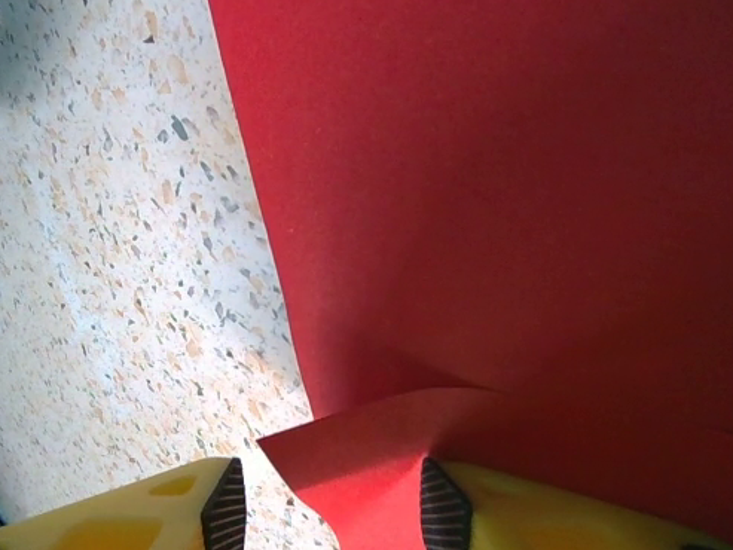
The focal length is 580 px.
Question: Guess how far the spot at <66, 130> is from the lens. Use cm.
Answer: 12.9 cm

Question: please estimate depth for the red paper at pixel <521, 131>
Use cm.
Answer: 6.5 cm

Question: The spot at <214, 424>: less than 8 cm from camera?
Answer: no

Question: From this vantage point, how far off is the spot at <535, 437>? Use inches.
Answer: 3.0 in

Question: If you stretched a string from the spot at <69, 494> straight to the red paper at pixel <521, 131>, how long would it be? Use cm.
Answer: 24.9 cm

